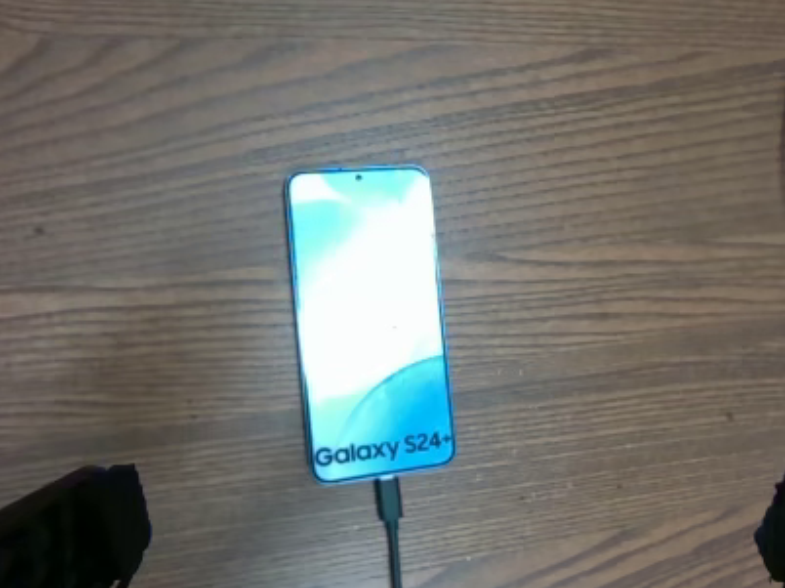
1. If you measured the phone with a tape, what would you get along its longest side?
6.2 in
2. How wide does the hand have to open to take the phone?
2.9 in
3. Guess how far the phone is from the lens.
12.8 in
